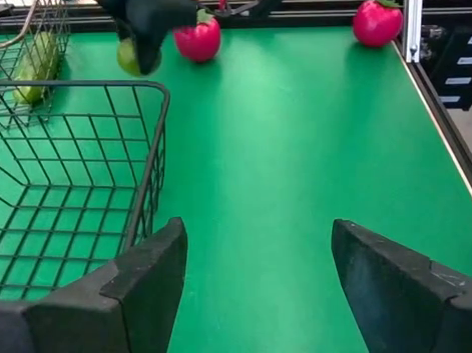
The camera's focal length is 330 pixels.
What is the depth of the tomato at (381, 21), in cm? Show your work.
Physical size ≈ 6.9 cm
Endpoints: (353, 21), (402, 21)
Apparent size = 402 − 353 = 49 px
Distance from the camera = focal length × physical size ÷ apparent size = 330 × 6.9 ÷ 49 = 46.5 cm
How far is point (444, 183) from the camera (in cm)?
34.5
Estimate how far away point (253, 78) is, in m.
0.47
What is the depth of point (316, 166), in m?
0.36
